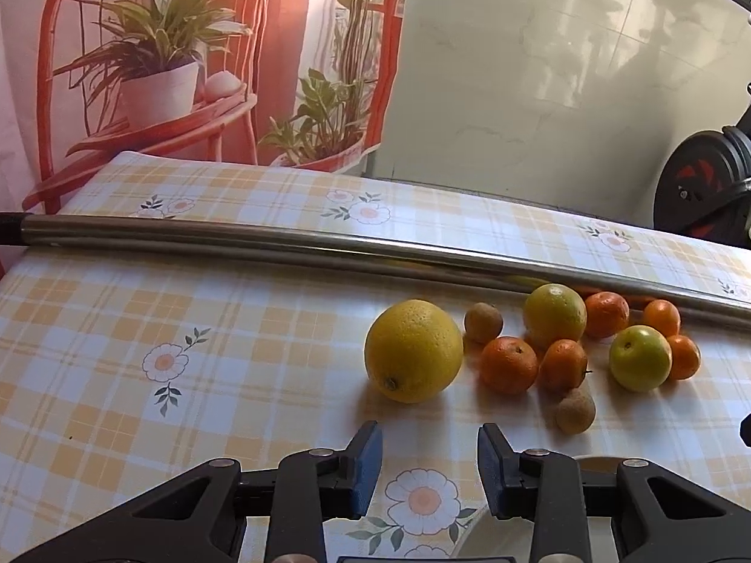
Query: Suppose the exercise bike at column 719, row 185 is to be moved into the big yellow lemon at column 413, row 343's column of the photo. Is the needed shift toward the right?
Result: No
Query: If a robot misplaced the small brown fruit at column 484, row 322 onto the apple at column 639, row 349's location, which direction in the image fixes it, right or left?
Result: Left
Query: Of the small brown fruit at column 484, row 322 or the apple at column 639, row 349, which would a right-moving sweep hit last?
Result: The apple
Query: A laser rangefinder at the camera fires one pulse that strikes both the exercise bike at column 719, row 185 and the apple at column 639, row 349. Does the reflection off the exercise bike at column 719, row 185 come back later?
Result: Yes
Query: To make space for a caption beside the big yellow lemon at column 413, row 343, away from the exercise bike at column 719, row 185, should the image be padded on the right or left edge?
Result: Left
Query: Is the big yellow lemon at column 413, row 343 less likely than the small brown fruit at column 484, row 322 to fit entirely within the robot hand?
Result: Yes
